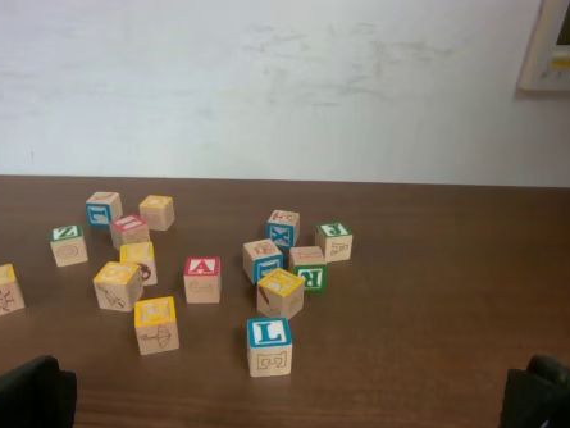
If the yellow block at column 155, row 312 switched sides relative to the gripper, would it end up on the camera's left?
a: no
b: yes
a
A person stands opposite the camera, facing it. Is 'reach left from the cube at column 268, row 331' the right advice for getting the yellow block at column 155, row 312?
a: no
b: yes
a
